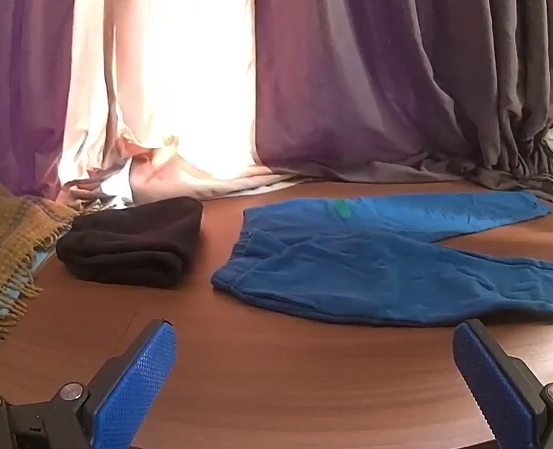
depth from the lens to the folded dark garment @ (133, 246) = 463 mm
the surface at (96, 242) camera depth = 477 mm
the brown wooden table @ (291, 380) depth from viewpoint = 304 mm
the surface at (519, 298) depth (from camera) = 340 mm
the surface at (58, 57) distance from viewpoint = 604 mm
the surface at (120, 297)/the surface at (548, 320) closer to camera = the surface at (548, 320)
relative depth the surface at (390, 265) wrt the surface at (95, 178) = -340 mm
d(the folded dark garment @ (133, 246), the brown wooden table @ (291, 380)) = 301 mm
